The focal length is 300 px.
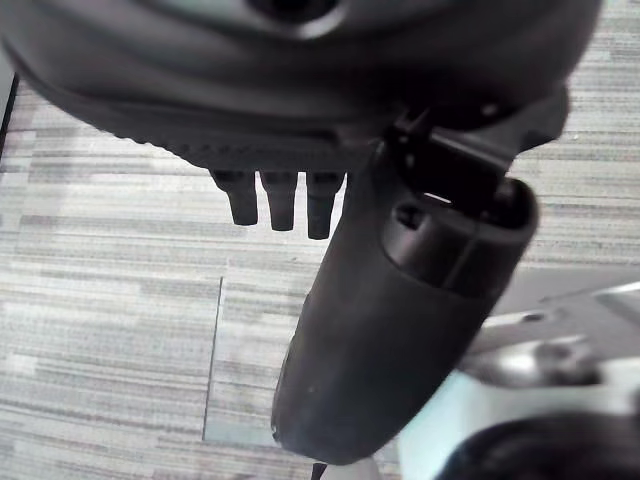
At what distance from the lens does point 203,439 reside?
0.563 meters

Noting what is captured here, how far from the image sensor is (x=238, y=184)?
0.396 feet

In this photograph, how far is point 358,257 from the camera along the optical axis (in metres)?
0.064

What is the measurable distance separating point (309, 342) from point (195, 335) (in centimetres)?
58.4

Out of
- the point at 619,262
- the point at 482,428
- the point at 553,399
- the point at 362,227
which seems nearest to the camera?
the point at 362,227

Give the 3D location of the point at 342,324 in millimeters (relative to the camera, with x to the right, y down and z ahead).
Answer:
(5, 18, 72)

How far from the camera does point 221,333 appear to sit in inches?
23.37

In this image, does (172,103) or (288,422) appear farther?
(288,422)

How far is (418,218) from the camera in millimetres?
54

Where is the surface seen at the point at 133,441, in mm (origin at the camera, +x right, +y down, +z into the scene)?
(-362, 366, 576)

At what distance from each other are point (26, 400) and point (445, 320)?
35.35 inches

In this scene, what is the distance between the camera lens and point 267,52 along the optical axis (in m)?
0.040

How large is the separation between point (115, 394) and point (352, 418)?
70.2cm

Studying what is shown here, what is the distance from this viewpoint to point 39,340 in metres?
0.634

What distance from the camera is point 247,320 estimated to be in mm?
592

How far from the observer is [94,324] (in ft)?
2.052

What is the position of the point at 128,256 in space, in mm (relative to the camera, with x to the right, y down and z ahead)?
(-413, 12, 643)

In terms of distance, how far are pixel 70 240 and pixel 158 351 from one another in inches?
12.94

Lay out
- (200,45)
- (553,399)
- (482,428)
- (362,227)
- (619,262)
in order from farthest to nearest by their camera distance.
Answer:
1. (619,262)
2. (482,428)
3. (553,399)
4. (362,227)
5. (200,45)

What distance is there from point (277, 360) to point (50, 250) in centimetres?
56.9

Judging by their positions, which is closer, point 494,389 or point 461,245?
point 461,245

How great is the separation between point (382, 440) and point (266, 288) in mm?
528

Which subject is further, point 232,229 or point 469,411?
point 232,229
